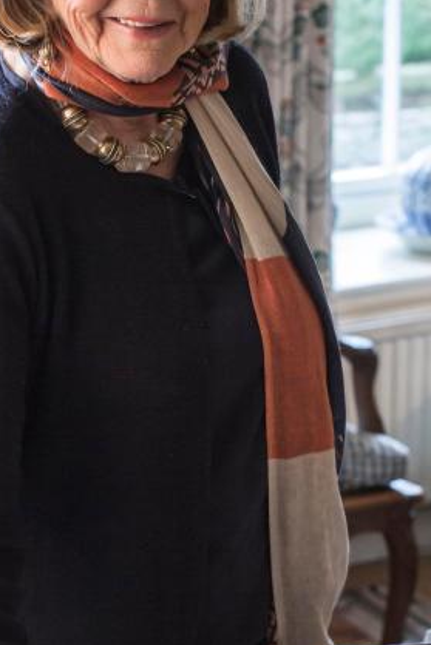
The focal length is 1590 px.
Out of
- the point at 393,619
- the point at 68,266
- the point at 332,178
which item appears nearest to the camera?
the point at 68,266

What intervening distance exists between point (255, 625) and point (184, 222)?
36 cm

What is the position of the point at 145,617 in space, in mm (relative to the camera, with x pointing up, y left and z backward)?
(-246, 58, -1313)

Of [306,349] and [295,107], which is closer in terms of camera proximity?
[306,349]

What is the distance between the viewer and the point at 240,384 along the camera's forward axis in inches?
54.1

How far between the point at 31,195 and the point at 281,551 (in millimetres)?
402

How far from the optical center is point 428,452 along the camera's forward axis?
3.90 meters

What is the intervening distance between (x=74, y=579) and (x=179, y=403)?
17 cm

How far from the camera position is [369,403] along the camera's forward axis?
11.0 feet

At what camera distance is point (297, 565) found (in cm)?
141

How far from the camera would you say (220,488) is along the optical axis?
1.38m

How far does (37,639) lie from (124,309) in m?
0.29

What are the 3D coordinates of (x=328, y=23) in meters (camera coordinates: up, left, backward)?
(0.64, -0.24, -3.42)

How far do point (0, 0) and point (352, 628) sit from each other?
251cm

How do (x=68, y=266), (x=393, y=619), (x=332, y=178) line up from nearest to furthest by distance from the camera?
(x=68, y=266) < (x=393, y=619) < (x=332, y=178)

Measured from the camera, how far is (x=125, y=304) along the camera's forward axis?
1276 mm

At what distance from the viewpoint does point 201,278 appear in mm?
1368

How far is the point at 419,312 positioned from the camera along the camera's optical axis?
3755mm

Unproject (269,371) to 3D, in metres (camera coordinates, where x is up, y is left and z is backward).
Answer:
(-0.04, -0.05, -1.37)

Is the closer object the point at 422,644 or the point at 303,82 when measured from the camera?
the point at 422,644

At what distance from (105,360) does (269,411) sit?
0.19 metres

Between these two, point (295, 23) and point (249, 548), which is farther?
point (295, 23)

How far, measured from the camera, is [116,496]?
50.4 inches
